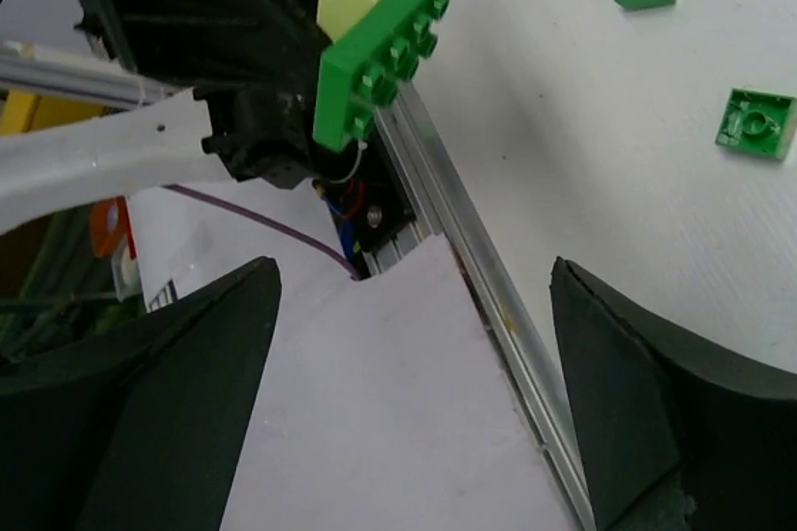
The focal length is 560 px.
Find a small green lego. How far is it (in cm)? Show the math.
Position in the image: (759, 123)
Edges: (750, 153), (768, 94)
Span in pixels = √((768 − 750)² + (153 − 94)²) = 62 px
Physical span ≈ 3.2 cm
Distance from the camera = focal length × physical span / span in pixels = 560 × 3.2 / 62 = 28.9 cm
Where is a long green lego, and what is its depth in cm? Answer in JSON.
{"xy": [376, 57], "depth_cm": 15.3}
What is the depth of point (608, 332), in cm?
10.1
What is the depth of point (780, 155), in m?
0.294
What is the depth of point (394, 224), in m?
0.500
